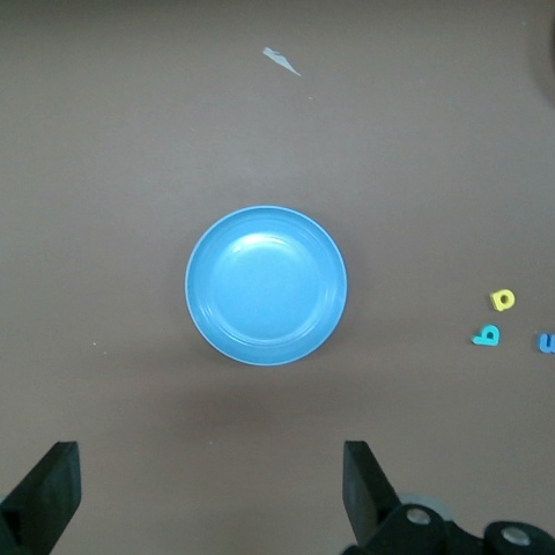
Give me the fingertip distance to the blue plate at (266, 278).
around 411 millimeters
